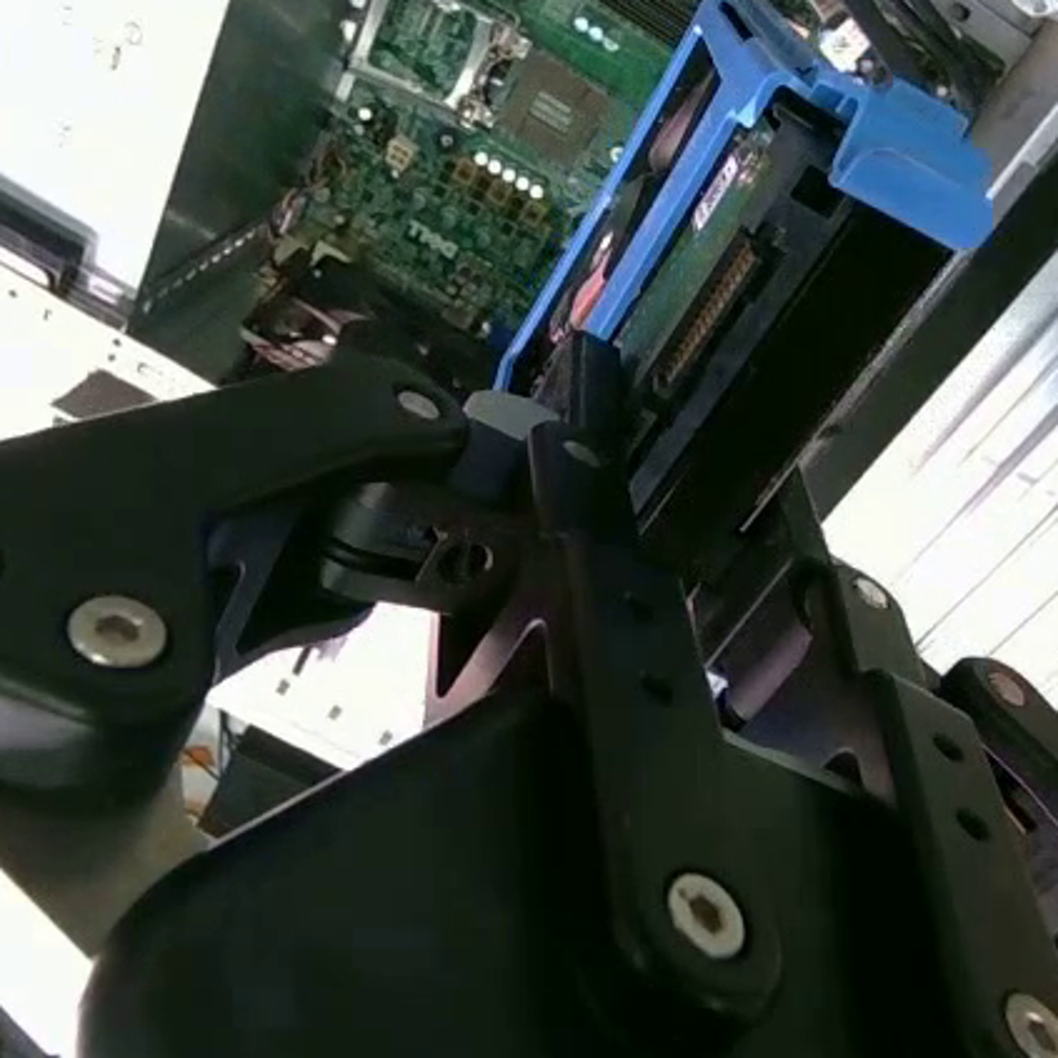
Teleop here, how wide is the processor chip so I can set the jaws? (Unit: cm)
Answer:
4.2 cm
